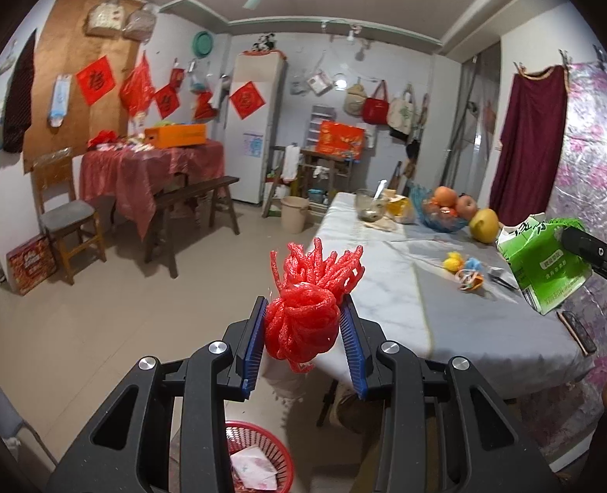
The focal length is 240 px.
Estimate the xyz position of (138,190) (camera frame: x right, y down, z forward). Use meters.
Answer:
(-0.925, -0.307, 1.080)

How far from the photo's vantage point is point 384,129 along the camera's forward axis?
88.19 inches

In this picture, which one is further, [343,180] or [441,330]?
[343,180]

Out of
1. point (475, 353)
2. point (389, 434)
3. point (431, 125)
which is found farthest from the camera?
point (431, 125)

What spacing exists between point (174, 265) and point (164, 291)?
200 mm

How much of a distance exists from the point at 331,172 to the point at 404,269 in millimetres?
1870

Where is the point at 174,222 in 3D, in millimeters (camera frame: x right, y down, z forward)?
(-1212, -222, 2022)

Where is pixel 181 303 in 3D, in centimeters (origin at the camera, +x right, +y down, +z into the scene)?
(-67.2, 31.9, 117.9)

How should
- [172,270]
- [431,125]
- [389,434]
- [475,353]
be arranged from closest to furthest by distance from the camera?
1. [389,434]
2. [475,353]
3. [172,270]
4. [431,125]

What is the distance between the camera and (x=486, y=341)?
27.5cm

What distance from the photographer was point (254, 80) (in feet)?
6.662

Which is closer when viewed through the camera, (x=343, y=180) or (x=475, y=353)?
(x=475, y=353)

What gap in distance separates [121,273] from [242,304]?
877 millimetres

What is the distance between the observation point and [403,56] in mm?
1836

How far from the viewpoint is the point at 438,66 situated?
1.678m

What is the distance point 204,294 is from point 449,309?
1267mm

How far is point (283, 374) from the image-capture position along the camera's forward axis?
448 mm

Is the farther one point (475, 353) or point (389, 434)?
point (475, 353)

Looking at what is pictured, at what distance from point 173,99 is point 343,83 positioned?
186.5 centimetres

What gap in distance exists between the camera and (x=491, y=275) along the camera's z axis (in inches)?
18.27

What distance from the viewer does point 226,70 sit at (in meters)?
2.250

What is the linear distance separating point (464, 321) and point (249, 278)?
1335 mm

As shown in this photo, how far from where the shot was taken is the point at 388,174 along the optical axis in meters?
2.476
